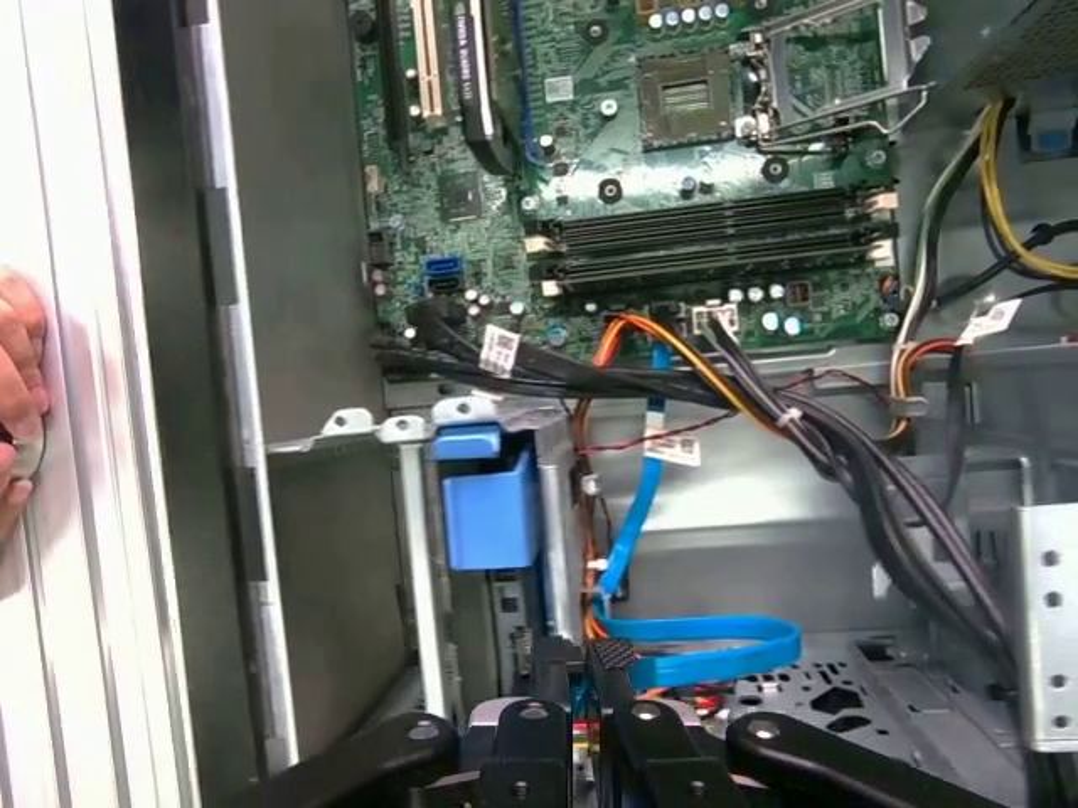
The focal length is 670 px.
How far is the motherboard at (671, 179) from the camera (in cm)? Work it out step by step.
Physical size ≈ 24.5 cm
Edges: (364, 179), (893, 179)
Size in pixels = 893 - 364 = 529 px
Distance = focal length × physical size / size in pixels = 670 × 24.5 / 529 = 31.0 cm
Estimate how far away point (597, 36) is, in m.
0.311
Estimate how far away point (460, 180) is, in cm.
32.3
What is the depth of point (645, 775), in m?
0.092
